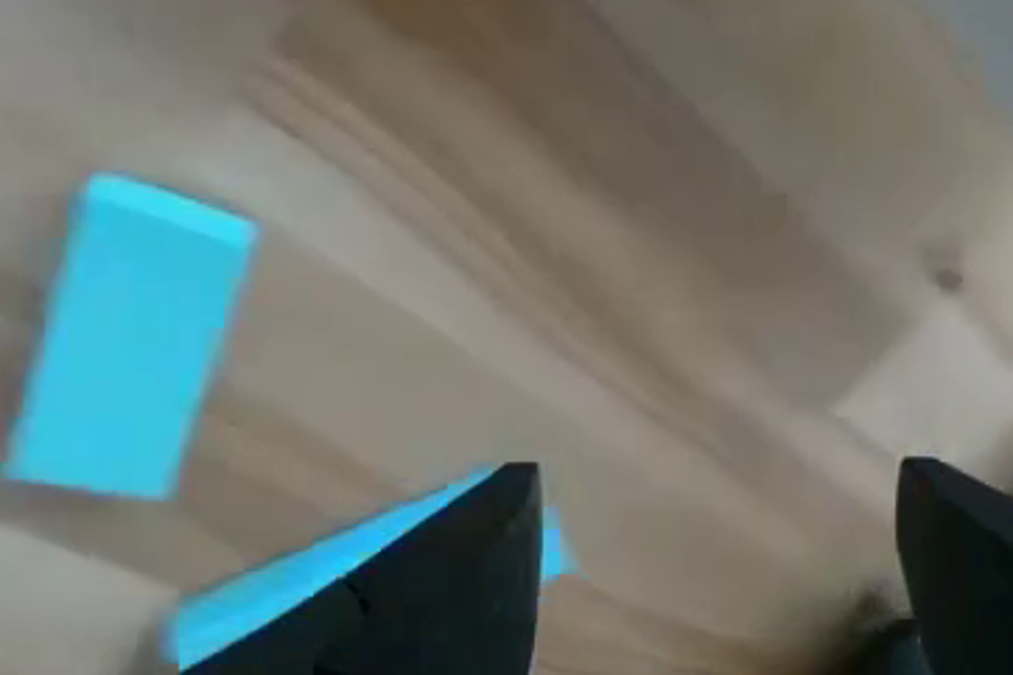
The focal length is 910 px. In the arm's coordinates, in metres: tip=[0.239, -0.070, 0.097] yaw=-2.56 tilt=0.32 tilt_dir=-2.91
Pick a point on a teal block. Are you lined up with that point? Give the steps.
Teal block: at (158, 256)
Spot straight below the gripper: (543, 206)
Error right in the image: about -0.077 m
Error up in the image: about 0.004 m
Image right, in the arm's axes = (cos(yaw), sin(yaw)) = (cos(-2.56), sin(-2.56)) = (-0.836, -0.549)
Image up, in the arm's axes = (-sin(yaw), cos(yaw)) = (0.549, -0.836)
Move = error right * image right + error up * image up = -0.077 * (-0.836, -0.549) + 0.004 * (0.549, -0.836) = (0.067, 0.039) m
Target = tip + move = (0.239, -0.070) + (0.067, 0.039) = (0.306, -0.031) m
Length of the move = sqrt(0.067^2 + 0.039^2) = 0.078 m
Lined up (within 0.02 m)? 0.078 >= 0.02, so no
